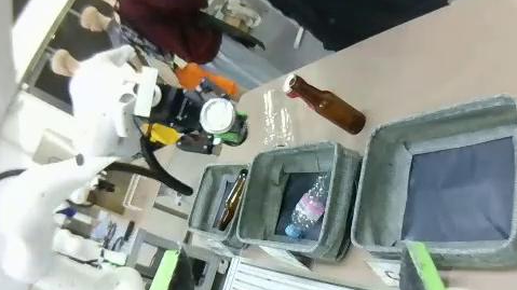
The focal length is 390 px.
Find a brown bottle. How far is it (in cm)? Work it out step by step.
Position in the image: (324, 101)
Edges: (286, 79), (363, 126)
Size in pixels = √((363 − 286)² + (126 − 79)²) = 90 px
Real size ≈ 19.5 cm
Distance from the camera = focal length × real size / size in pixels = 390 × 19.5 / 90 = 84.5 cm
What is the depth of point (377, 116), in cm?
81.5
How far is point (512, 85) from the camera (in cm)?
56.8
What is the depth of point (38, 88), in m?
5.71
